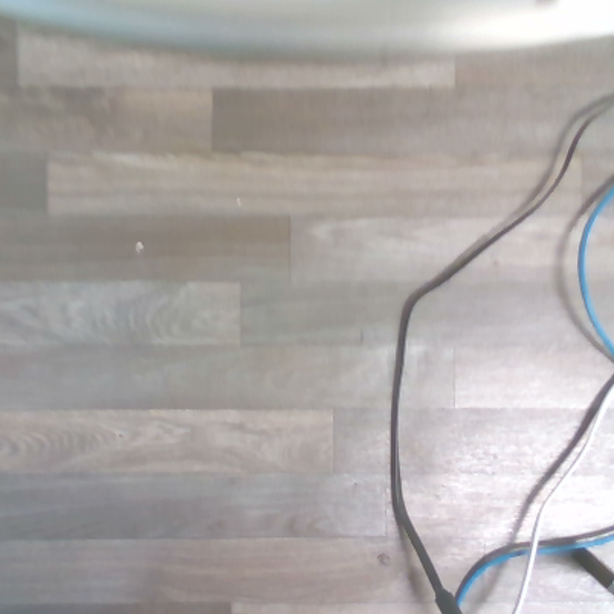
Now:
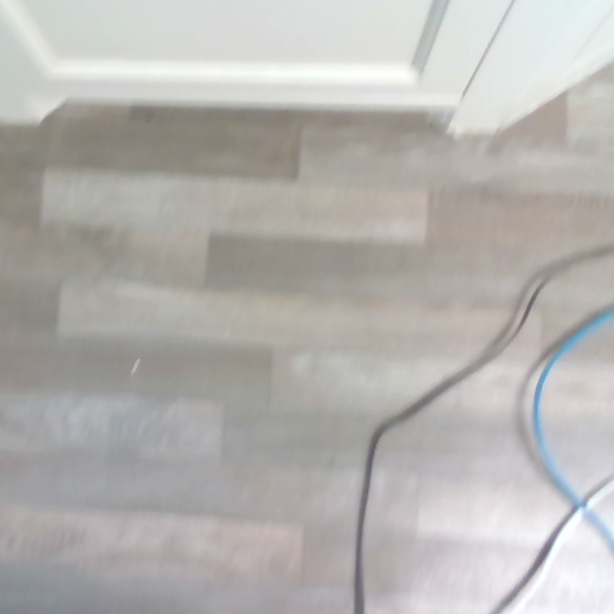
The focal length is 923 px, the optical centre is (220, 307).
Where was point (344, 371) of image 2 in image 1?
[370, 239]
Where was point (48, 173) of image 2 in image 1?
[21, 27]
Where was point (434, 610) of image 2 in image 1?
[477, 485]
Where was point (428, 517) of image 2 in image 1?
[466, 389]
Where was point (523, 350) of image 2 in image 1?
[563, 202]
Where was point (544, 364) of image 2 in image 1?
[587, 215]
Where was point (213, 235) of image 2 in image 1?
[217, 92]
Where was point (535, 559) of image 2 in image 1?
[579, 426]
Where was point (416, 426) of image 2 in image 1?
[450, 294]
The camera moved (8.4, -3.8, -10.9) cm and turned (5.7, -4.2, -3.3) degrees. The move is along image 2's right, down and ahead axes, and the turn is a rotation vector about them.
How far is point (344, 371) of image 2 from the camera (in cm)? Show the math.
In image 1: (370, 239)
Lens distortion: small
Without the rotation = (370, 239) rotated by (-5.7, 4.2, 3.3) degrees = (441, 341)
Disparity in x = 441 - 344 = 97 px
Pixels from centre = 441 - 220 = 221 px
Depth = (focal length · move right - pixels from centre · move ahead) / disparity = (923 · 8.4 - 221 · (-10.9)) / 97 = (7753.2 - (-2408.9)) / 97 = 10162.1 / 97 = 104.8 cm
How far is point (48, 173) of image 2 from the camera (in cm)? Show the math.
In image 1: (21, 27)
Lens distortion: small
Without the rotation = (21, 27) rotated by (-5.7, 4.2, 3.3) degrees = (108, 119)
Disparity in x = 108 - 48 = 60 px
Pixels from centre = 108 - 220 = -112 px
Depth = (focal length · move right - pixels from centre · move ahead) / disparity = (923 · 8.4 - (-112) · (-10.9)) / 60 = (7753.2 - 1220.8) / 60 = 6532.4 / 60 = 108.9 cm
